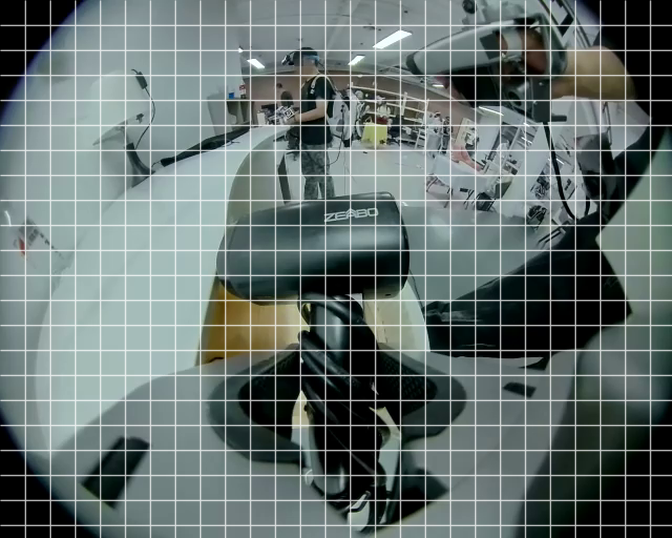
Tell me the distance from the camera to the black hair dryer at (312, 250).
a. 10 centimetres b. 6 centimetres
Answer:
a.
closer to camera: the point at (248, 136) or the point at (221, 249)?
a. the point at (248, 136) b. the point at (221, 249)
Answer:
b.
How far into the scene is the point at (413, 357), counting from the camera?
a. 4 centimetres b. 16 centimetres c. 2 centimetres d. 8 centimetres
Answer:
d.
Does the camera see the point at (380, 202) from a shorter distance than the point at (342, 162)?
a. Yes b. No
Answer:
a.
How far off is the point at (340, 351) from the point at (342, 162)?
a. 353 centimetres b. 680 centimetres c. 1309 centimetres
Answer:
a.
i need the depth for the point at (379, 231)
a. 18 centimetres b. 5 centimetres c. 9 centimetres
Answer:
c.
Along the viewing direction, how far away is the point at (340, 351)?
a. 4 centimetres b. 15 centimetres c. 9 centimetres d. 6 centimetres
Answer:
c.
